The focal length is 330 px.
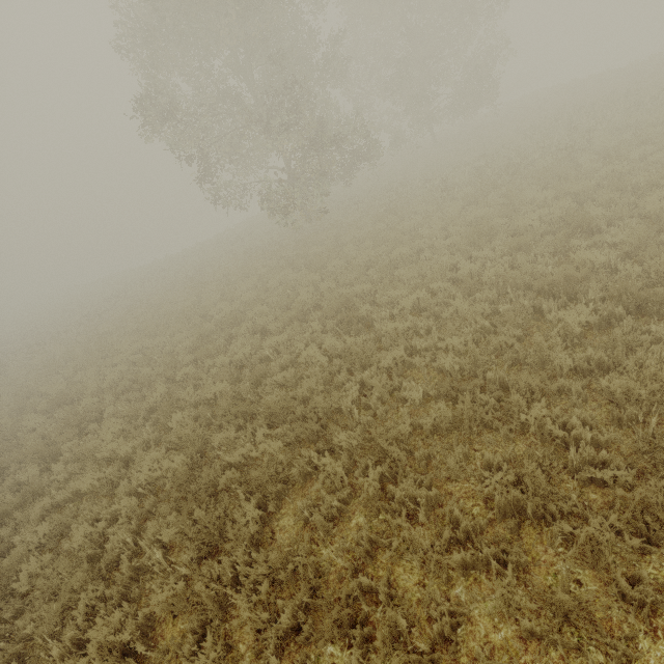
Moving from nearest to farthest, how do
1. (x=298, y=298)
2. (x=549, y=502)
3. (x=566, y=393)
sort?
(x=549, y=502), (x=566, y=393), (x=298, y=298)

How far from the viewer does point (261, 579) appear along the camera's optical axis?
376 cm

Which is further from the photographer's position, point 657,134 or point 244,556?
point 657,134

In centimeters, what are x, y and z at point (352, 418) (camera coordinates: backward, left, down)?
(-602, -37, 157)

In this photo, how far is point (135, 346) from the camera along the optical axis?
1289cm

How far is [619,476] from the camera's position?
345cm

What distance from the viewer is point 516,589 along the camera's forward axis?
2.96 metres

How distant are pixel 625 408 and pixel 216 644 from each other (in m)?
5.56

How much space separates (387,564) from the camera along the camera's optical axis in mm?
3855

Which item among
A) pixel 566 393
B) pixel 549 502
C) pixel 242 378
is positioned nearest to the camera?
pixel 549 502

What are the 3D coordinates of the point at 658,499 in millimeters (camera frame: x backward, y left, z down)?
(-2982, -2931, 1505)

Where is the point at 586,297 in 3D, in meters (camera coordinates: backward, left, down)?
(-5.86, -4.49, -0.61)

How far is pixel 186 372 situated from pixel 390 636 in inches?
312

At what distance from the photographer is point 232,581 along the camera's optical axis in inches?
165

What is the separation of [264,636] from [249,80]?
22.4 m

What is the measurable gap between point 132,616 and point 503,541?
4.66 m

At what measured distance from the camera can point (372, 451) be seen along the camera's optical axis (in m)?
4.97

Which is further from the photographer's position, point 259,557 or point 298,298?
point 298,298

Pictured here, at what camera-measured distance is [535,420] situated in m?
4.17

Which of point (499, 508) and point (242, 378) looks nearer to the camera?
point (499, 508)

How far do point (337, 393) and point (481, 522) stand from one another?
9.85ft
